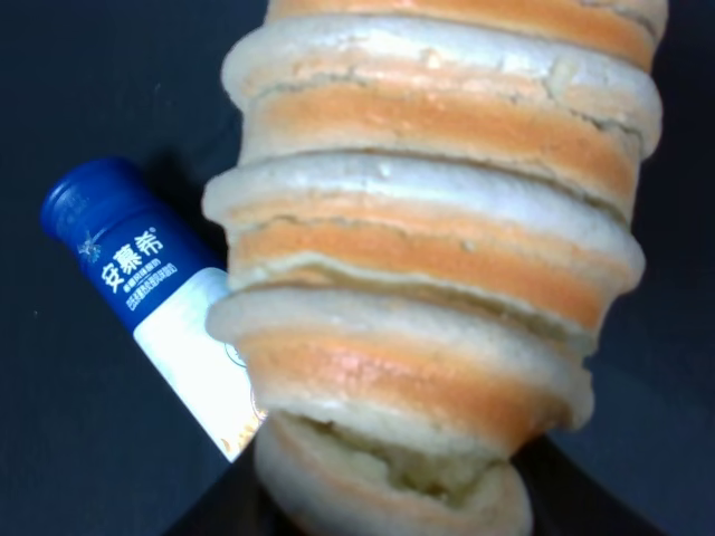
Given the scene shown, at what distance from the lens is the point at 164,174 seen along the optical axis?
0.30 meters

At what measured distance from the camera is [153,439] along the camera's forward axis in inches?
11.49

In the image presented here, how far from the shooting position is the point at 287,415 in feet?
0.27

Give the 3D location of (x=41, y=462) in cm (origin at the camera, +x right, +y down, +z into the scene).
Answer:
(-14.1, 8.3, 29.8)

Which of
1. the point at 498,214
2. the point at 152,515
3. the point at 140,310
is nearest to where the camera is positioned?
the point at 498,214

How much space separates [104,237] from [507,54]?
0.21m

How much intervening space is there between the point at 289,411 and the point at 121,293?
0.20 meters

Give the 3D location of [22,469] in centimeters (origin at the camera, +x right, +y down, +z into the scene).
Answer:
(-14.9, 8.6, 29.9)

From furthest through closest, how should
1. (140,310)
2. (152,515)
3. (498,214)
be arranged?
1. (152,515)
2. (140,310)
3. (498,214)

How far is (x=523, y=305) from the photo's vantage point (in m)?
0.08

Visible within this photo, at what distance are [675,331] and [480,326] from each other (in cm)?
21.3

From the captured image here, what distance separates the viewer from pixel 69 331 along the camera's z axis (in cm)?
30.5

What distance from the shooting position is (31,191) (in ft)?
1.03

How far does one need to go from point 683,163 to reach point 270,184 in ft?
0.75

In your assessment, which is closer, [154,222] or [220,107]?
[154,222]

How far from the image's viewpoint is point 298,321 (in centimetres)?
8.1

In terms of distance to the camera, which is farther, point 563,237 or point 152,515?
point 152,515

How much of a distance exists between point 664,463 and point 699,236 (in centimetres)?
8.8

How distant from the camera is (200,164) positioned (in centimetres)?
30.0

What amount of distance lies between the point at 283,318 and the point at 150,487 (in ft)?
0.78

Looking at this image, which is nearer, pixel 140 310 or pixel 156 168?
pixel 140 310

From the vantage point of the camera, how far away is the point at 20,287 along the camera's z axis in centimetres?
31.2

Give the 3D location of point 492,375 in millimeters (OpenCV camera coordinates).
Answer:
(15, 12, 78)
